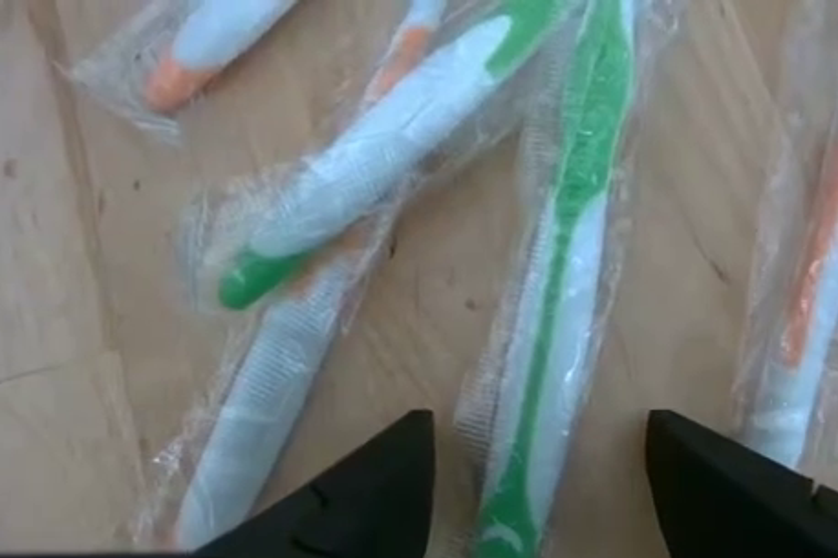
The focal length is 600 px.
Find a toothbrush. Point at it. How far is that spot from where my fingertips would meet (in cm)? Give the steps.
Where the fingertips would meet: at (539, 434), depth ≈ 10.9 cm
Toothbrush: at (555, 344), depth ≈ 9.9 cm
Ahead = object depth - fingertip depth = 9.9 - 10.9 = -1.0 cm
Right of the fingertips ≈ 0.2 cm
Down from the fingertips ≈ -1.7 cm
Straight-line distance = sqrt(ahead^2 + right^2 + down^2) = sqrt((-1.0)^2 + 0.2^2 + (-1.7)^2) = 2.0 cm
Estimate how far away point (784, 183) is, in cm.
10.5
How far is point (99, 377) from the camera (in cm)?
9.3
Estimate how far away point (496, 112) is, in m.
0.102
